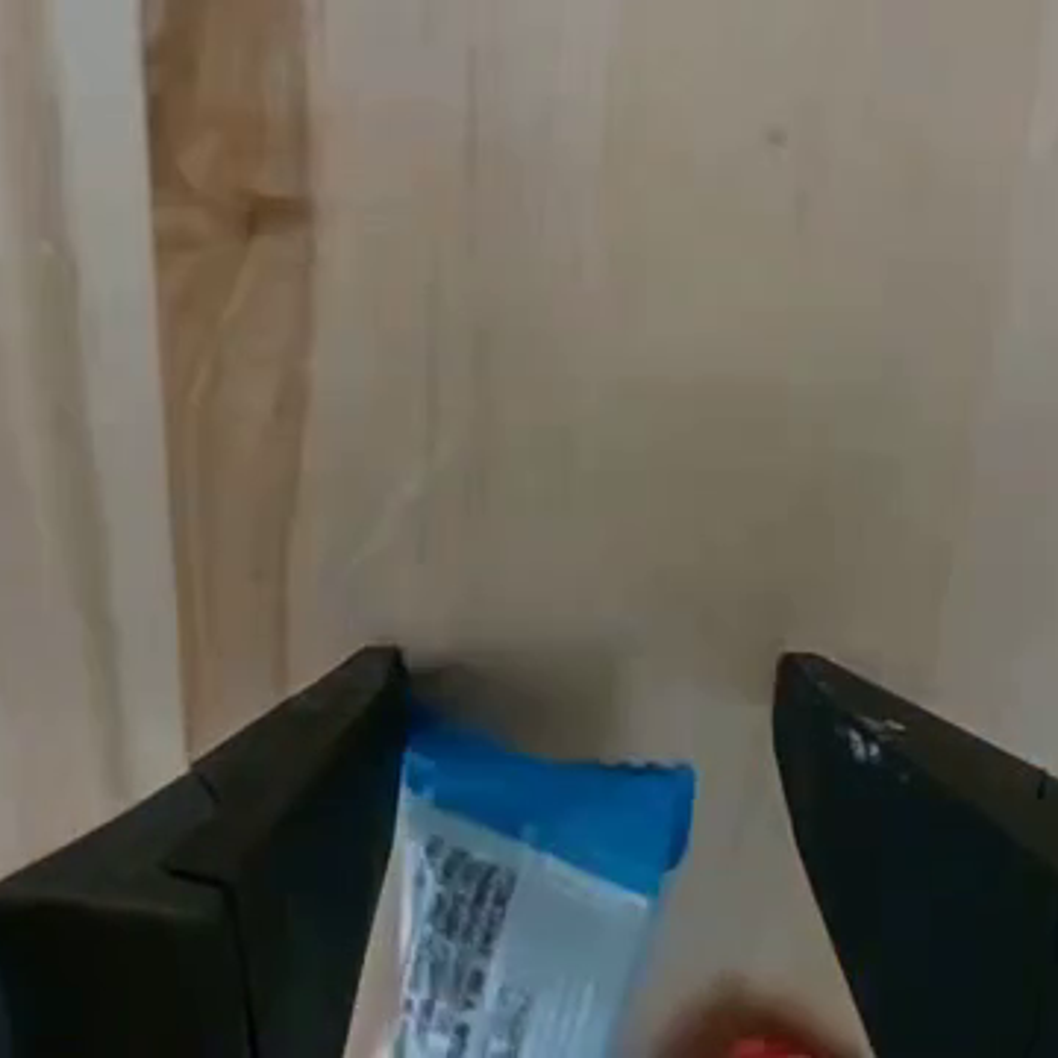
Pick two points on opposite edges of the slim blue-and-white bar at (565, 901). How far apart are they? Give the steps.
Real size ≈ 2.8 cm
Edge pixels: (398, 886), (662, 910)
Size in pixels = √((662 − 398)² + (910 − 886)²) = 265 px
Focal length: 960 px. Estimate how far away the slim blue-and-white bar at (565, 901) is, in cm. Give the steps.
Distance from the camera = focal length × real size ÷ size in pixels = 960 × 2.8 ÷ 265 = 10.1 cm
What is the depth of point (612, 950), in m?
0.10
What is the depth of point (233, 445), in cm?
10.0
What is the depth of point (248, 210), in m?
0.09
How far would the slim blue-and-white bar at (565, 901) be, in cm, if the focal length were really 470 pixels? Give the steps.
Distance from the camera = focal length × real size ÷ size in pixels = 470 × 2.8 ÷ 265 = 5.0 cm
